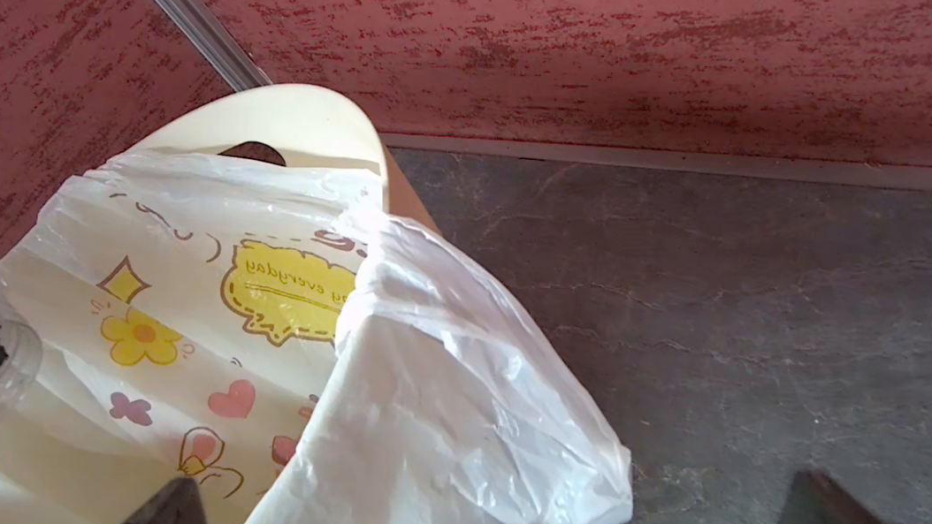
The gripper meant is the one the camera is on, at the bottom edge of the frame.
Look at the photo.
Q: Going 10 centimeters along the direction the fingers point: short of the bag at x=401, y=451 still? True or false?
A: False.
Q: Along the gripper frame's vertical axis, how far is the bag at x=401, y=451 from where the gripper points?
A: Down: 5.4 centimeters.
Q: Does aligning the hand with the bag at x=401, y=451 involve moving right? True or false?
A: False.
